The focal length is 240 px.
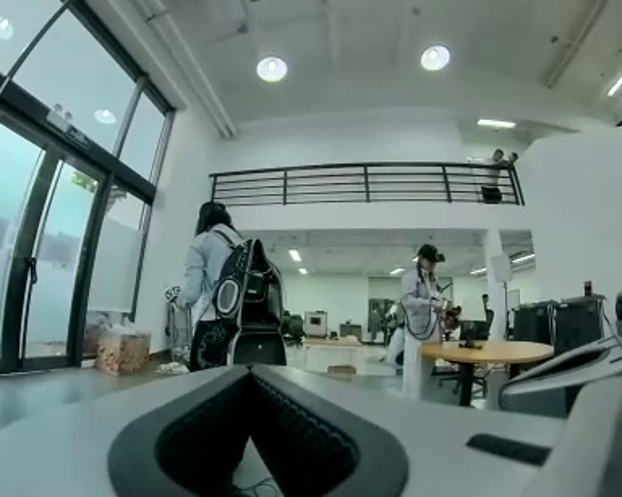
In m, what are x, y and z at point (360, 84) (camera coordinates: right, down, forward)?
(1.162, -3.381, 4.701)

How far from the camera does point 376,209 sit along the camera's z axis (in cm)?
458.9

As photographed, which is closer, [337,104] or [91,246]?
[91,246]

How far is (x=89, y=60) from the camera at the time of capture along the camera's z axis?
1835mm

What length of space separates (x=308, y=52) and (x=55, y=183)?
4589mm

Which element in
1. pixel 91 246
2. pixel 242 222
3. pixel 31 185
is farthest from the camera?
pixel 242 222

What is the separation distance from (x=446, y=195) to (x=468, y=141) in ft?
5.21

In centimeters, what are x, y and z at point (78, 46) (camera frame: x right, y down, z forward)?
(-263.7, -256.2, 160.4)

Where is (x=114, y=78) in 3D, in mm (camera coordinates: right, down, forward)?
(-2589, -2448, 2298)

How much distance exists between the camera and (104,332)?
7.208 ft

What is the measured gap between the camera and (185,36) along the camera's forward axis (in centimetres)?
293.8

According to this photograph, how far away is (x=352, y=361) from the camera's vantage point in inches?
163.11

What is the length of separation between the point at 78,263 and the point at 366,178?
15.775 ft

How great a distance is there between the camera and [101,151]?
7.189 feet

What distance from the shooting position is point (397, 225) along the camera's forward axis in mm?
4520

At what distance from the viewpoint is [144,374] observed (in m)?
2.33

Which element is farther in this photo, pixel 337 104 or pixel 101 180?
pixel 337 104

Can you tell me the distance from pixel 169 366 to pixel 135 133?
3.48m

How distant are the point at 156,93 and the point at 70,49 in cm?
176.3

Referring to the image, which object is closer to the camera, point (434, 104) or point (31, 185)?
point (31, 185)

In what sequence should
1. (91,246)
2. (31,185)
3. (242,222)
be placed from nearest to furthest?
(31,185) < (91,246) < (242,222)

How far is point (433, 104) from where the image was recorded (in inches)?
200.22

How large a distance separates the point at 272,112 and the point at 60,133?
14.388 ft
